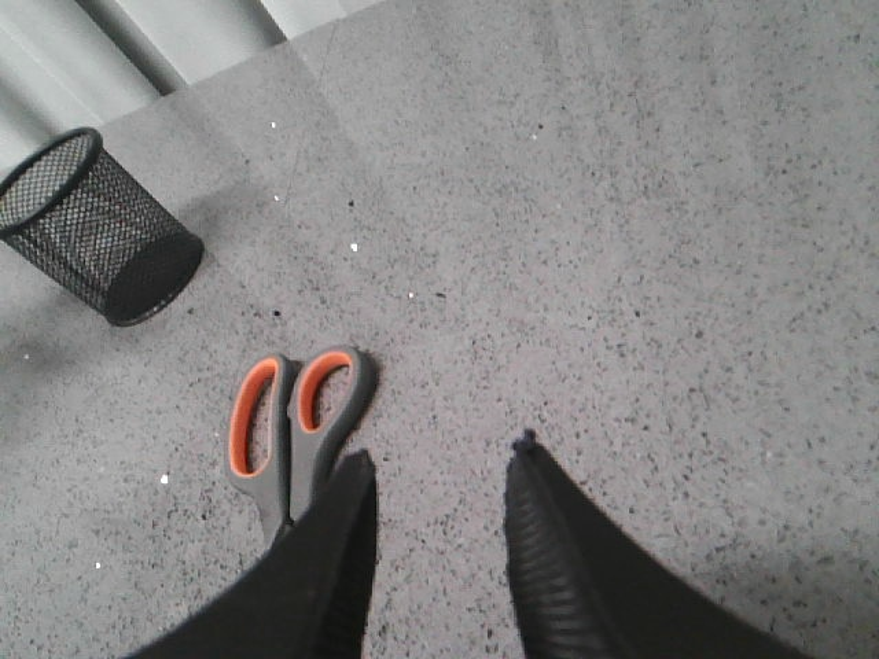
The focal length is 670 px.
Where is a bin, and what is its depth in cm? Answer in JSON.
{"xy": [96, 225], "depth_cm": 40.8}
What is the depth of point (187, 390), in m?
0.380
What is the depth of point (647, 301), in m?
0.279
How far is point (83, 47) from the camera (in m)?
0.638
